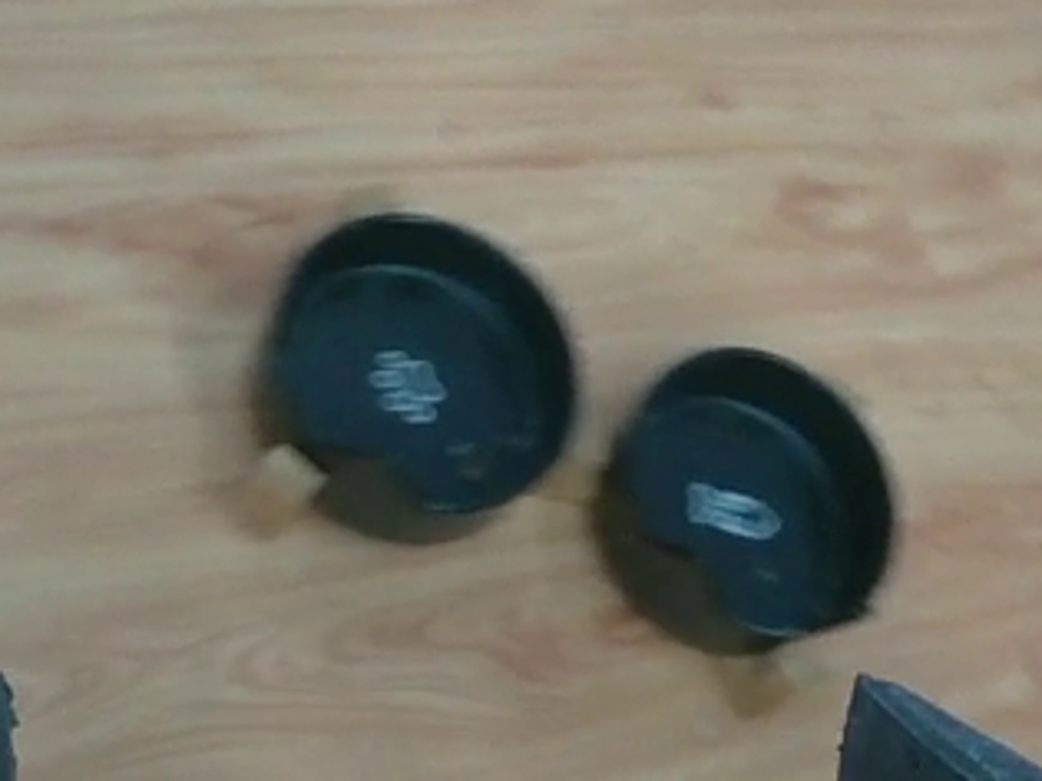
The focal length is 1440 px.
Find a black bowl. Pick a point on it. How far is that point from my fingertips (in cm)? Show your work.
Where the fingertips would meet: at (422, 705), depth: about 14.9 cm
Black bowl: at (415, 392), depth: about 58.0 cm
Ahead = object depth - fingertip depth = 58.0 - 14.9 = 43.1 cm
Right of the fingertips: about -0.7 cm
Down from the fingertips: about -7.6 cm
Straight-line distance = sqrt(ahead^2 + right^2 + down^2) = sqrt(43.1^2 + (-0.7)^2 + (-7.6)^2) = 43.8 cm
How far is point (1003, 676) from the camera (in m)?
0.656
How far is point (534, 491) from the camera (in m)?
0.610
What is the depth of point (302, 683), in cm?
55.0
